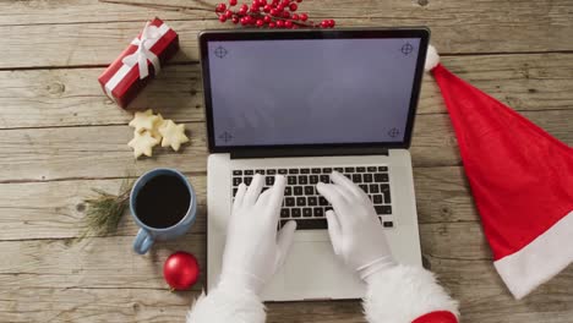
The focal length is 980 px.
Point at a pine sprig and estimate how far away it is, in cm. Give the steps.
Position in the image: (105, 211)
Opposite edges: (82, 237), (130, 180)
Span in the image = √((130 − 82)² + (237 − 180)²) = 75 px
True span ≈ 12.6 cm
Distance = focal length × true span / span in the image = 980 × 12.6 / 75 = 164.6 cm
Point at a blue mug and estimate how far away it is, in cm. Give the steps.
Position in the image: (161, 233)
Opposite edges: (146, 252), (173, 169)
Span in the image = √((173 − 146)² + (252 − 169)²) = 87 px
True span ≈ 14.1 cm
Distance = focal length × true span / span in the image = 980 × 14.1 / 87 = 158.8 cm
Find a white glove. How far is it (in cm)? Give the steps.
Position in the image: (256, 236)
Opposite edges: (245, 288), (277, 175)
Span in the image = √((277 − 245)² + (288 − 175)²) = 117 px
True span ≈ 18.9 cm
Distance = focal length × true span / span in the image = 980 × 18.9 / 117 = 158.3 cm
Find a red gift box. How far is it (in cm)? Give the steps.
Position in the image: (140, 63)
Opposite edges: (109, 96), (169, 27)
Span in the image = √((169 − 109)² + (96 − 27)²) = 91 px
True span ≈ 15.7 cm
Distance = focal length × true span / span in the image = 980 × 15.7 / 91 = 169.1 cm
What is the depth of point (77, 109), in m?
1.72
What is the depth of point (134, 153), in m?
1.70
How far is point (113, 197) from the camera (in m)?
1.66
